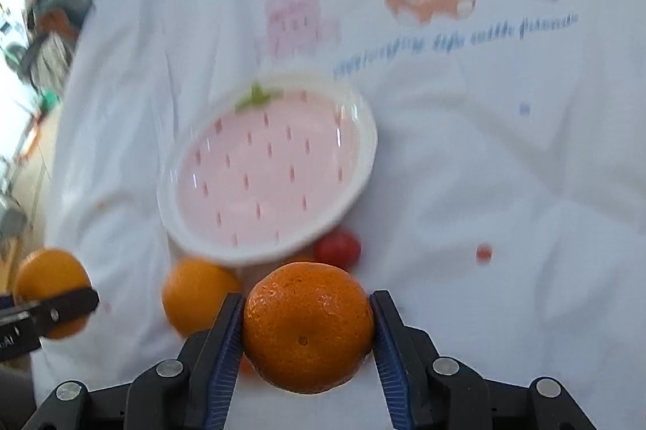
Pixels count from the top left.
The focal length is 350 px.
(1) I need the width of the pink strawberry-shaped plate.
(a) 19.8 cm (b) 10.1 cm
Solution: (a) 19.8 cm
